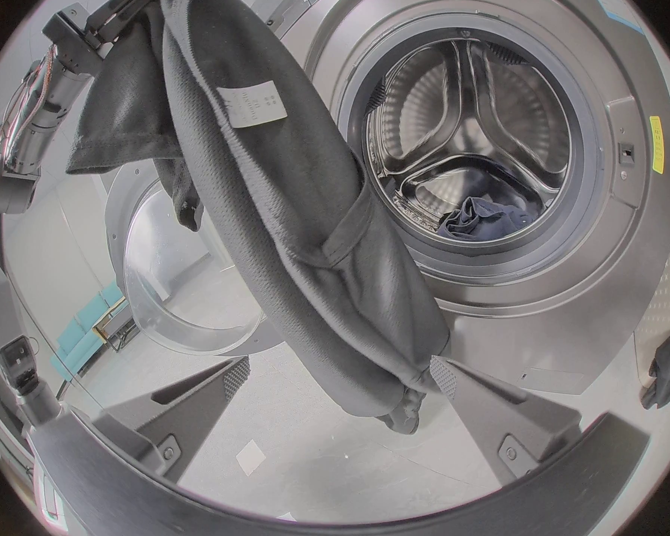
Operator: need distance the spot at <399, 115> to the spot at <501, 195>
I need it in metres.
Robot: It's about 0.334 m.
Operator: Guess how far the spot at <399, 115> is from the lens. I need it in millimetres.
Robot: I'd say 403 mm.
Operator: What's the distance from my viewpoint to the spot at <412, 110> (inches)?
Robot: That's 14.7 in.
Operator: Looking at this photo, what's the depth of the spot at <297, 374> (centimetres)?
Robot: About 59.0 cm from the camera.
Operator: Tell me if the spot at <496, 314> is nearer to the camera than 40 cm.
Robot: Yes.
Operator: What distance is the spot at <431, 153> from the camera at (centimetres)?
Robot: Close to 40.7 cm.
